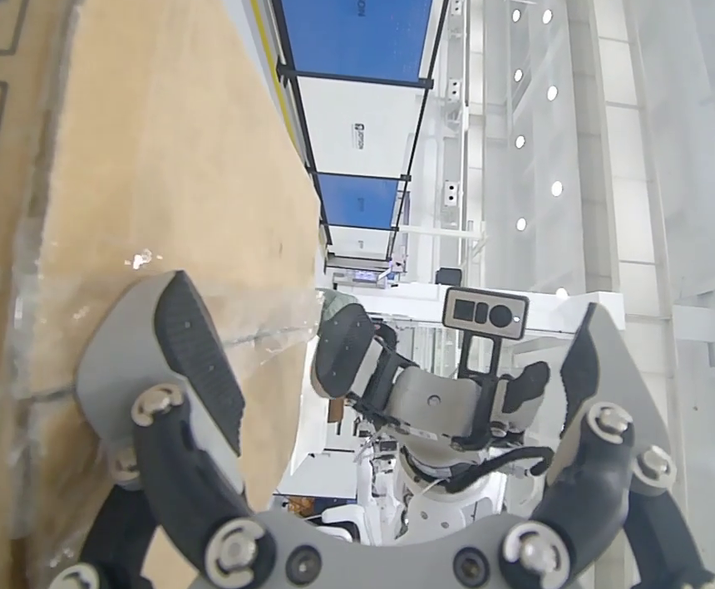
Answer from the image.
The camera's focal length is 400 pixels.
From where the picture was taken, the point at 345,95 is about 308.9 cm away.
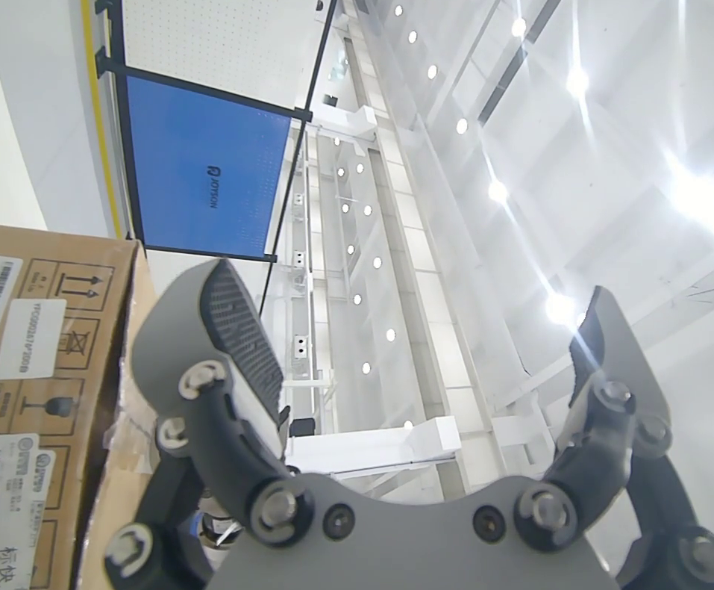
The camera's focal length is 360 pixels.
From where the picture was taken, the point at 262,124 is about 237.1 cm away.
